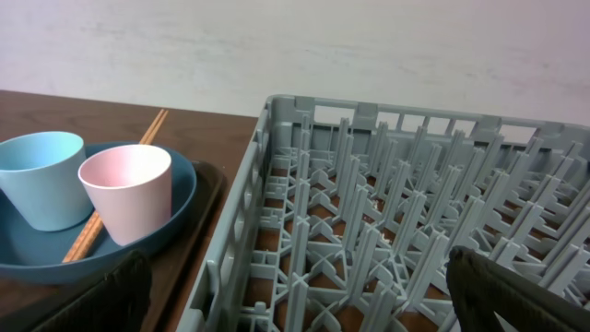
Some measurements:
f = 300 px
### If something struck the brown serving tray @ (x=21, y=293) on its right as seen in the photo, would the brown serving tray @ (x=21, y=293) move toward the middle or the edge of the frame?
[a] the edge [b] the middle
a

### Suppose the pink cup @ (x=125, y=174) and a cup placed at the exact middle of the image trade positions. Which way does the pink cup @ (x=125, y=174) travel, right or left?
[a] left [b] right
b

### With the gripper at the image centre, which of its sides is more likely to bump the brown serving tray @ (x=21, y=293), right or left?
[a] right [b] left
b

